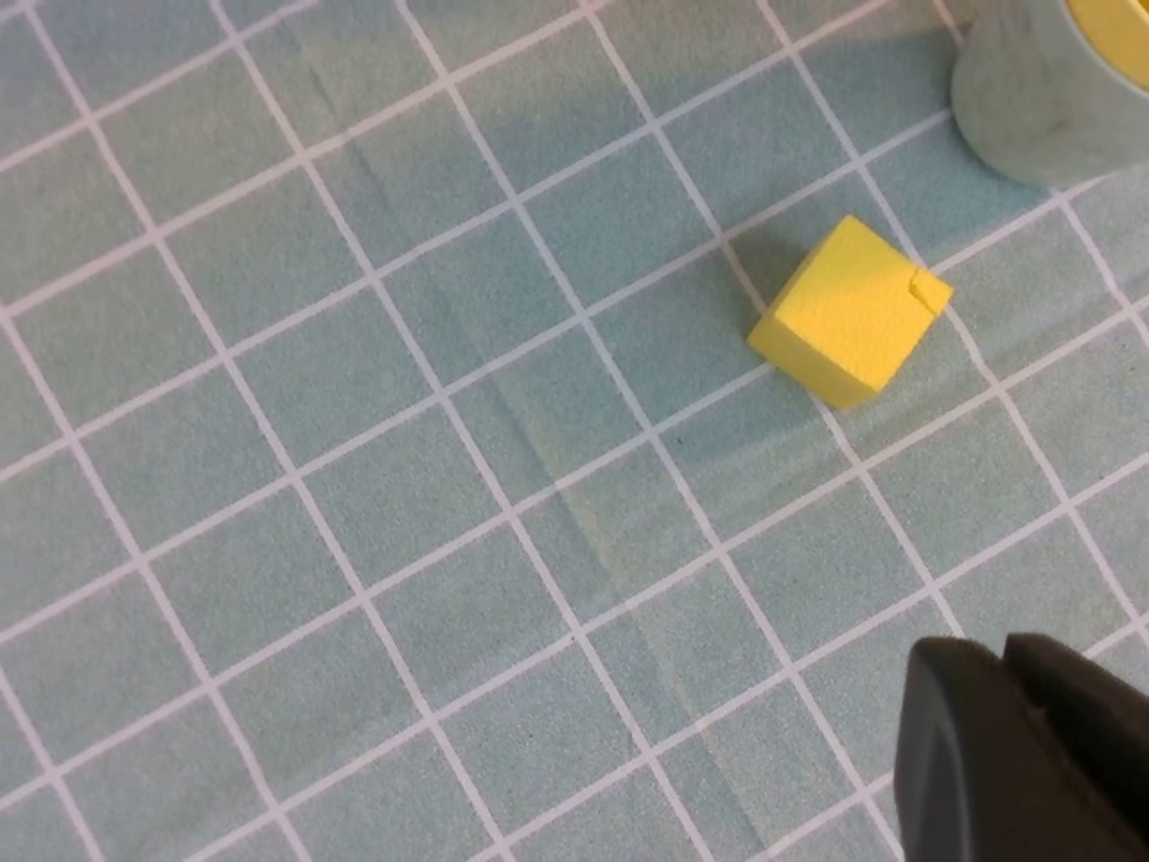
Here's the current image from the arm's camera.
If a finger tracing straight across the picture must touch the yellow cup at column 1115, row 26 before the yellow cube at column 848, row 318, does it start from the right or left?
right
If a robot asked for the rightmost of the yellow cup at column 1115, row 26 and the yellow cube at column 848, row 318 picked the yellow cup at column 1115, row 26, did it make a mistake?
no
